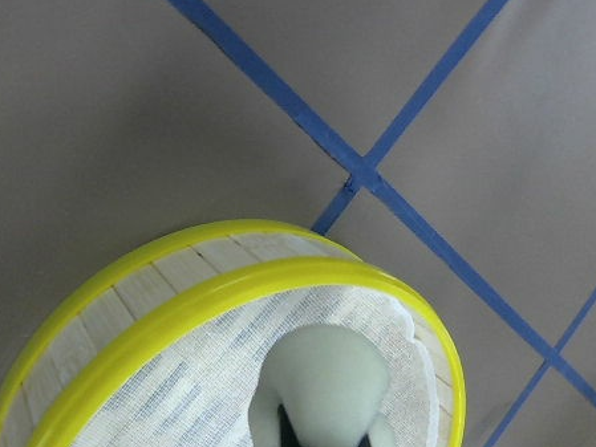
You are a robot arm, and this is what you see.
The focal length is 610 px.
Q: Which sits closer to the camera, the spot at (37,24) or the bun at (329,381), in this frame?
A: The bun at (329,381).
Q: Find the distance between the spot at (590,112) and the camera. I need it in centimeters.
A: 39 cm.
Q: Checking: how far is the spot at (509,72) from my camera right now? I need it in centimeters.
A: 34 cm.
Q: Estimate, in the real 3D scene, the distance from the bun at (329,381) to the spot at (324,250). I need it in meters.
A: 0.13 m.
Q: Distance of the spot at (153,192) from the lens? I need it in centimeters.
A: 26 cm.
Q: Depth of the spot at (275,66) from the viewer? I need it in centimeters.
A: 27 cm.
